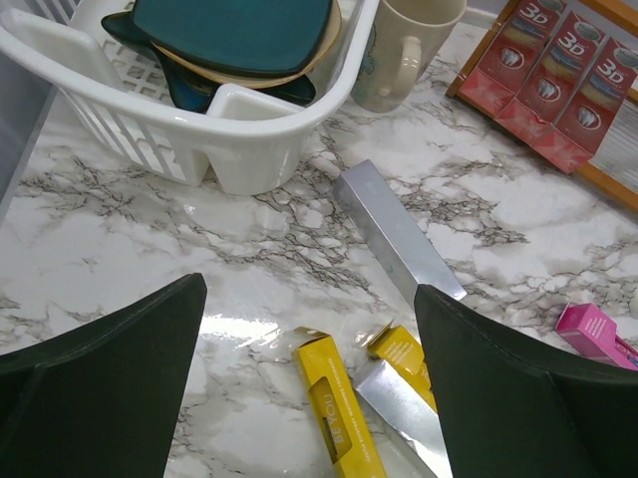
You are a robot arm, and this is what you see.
<question>Which is closer to the fingertips of the gripper in this image, the pink-and-silver carton at (583, 326) or the silver box at (386, 226)?</question>
<answer>silver box</answer>
<question>If the gripper stays where it is, which is closer to its fingertips, the yellow carton at (335, 405) or the red carton at (492, 84)?</question>
<answer>yellow carton</answer>
